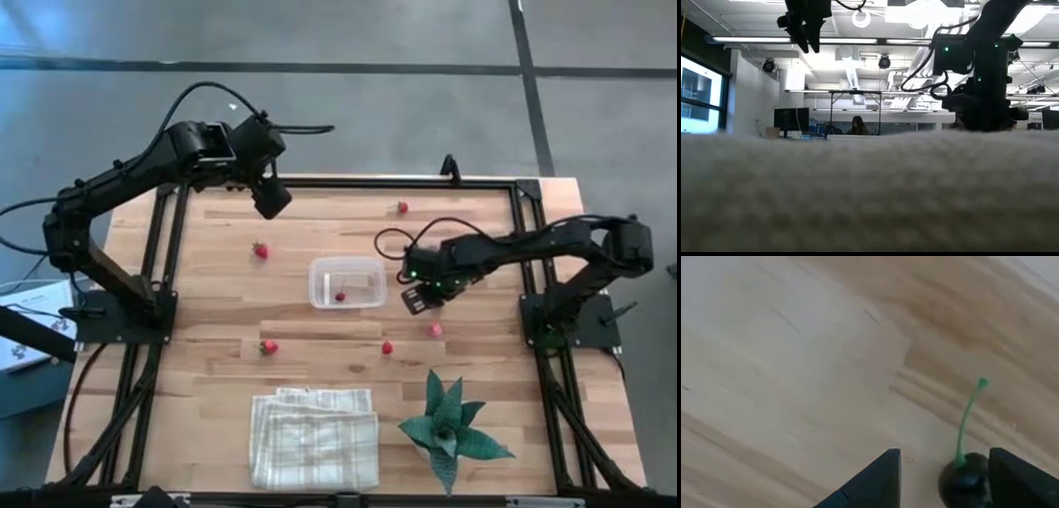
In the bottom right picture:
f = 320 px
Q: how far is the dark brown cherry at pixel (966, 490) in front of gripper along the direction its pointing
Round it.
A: approximately 1 centimetre
